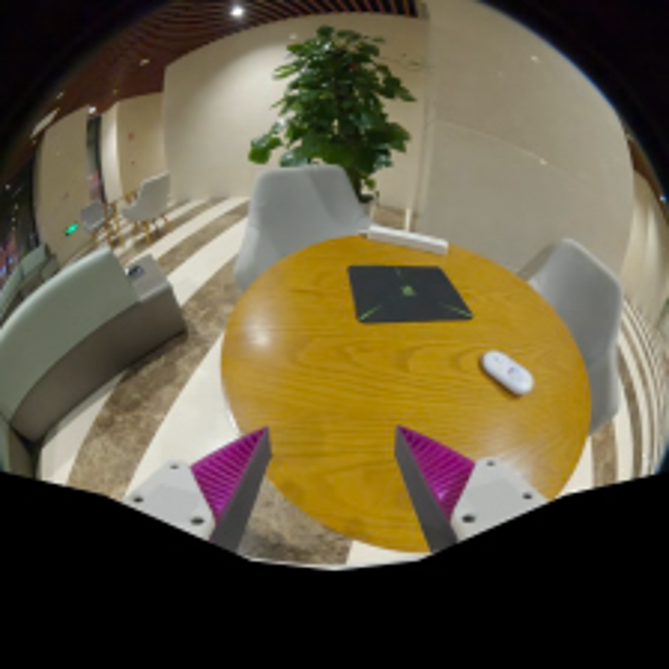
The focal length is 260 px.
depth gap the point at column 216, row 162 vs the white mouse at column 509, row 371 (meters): 3.2
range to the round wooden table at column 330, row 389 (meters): 0.4
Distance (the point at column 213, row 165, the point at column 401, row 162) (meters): 3.2
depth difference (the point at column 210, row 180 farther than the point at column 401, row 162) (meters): 0.7
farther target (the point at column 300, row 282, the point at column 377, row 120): point at column 377, row 120
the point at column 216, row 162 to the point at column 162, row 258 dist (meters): 2.5
